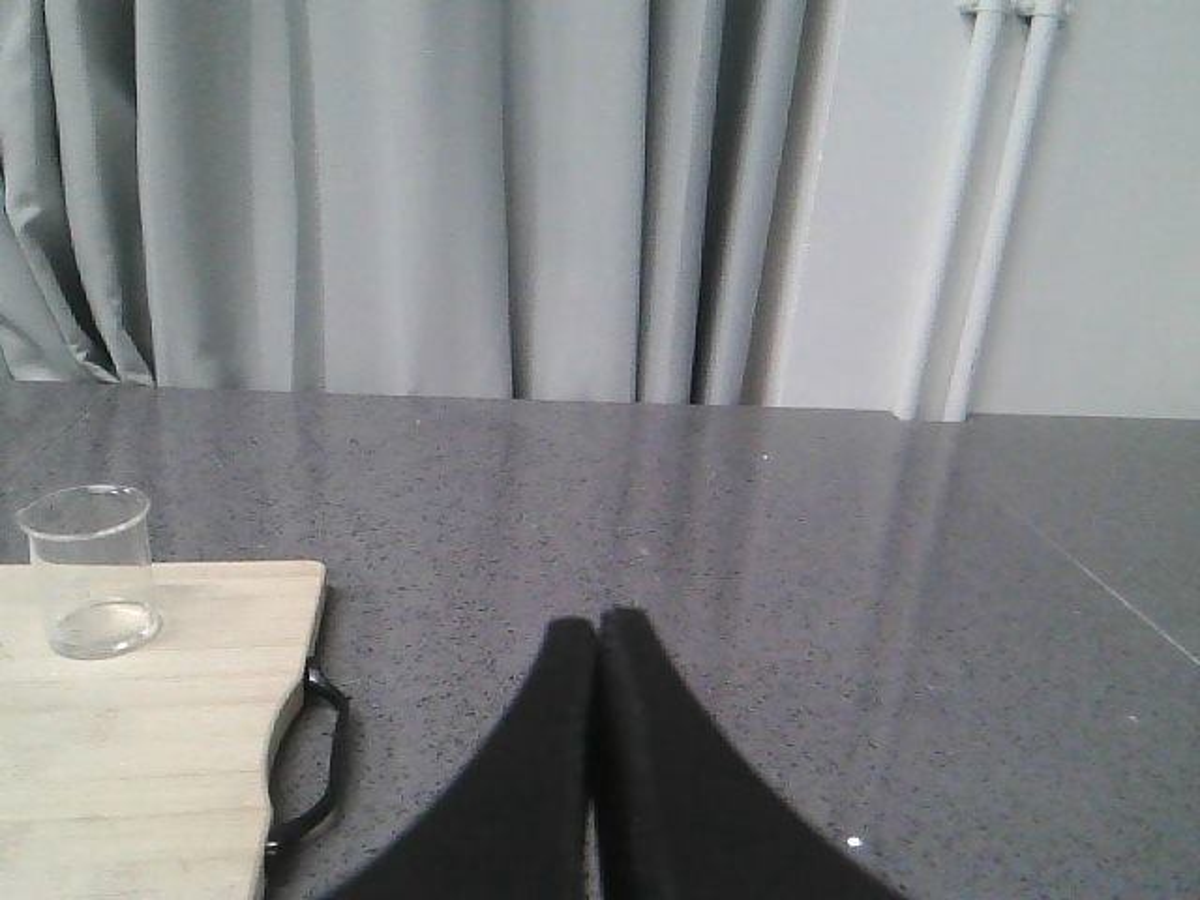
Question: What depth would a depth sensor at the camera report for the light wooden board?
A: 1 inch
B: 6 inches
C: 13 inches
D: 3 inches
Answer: C

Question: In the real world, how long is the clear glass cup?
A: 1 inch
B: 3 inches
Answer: B

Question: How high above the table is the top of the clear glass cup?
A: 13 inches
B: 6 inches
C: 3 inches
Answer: C

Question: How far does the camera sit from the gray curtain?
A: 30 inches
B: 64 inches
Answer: A

